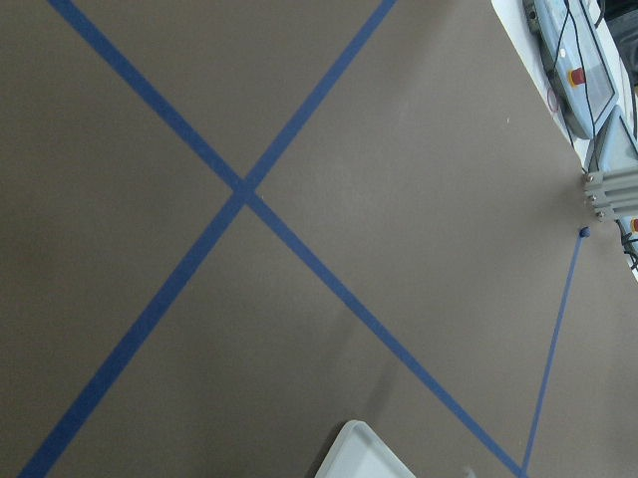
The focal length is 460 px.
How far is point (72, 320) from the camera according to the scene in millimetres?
235

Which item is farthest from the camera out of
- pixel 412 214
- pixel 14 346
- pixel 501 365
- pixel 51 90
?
pixel 501 365

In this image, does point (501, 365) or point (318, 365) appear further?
point (501, 365)

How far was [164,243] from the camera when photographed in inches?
10.73

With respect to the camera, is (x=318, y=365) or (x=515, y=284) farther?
(x=515, y=284)

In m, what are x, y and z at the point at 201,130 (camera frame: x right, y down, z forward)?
(-0.076, -0.072, 0.299)

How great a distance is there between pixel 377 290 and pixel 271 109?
0.17 metres

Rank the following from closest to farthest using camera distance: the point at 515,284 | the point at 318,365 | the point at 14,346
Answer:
the point at 14,346 → the point at 318,365 → the point at 515,284

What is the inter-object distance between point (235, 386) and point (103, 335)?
0.09m

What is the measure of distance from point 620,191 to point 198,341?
0.68 meters

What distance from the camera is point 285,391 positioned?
1.021ft

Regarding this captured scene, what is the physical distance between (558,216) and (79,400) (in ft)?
2.01

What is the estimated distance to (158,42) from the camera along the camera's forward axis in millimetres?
288

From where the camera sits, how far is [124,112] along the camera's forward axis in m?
0.27

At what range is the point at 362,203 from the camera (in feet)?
1.27

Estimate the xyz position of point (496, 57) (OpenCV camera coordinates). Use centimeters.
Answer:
(22.4, -23.3, 58.4)

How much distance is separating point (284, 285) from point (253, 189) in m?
0.07

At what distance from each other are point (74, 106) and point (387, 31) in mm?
305

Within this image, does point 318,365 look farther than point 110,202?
Yes

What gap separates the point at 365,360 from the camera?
0.36 metres

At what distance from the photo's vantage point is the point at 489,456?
450mm

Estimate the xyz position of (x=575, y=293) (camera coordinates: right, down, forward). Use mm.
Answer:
(351, 71, 635)

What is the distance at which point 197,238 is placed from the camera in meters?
0.29
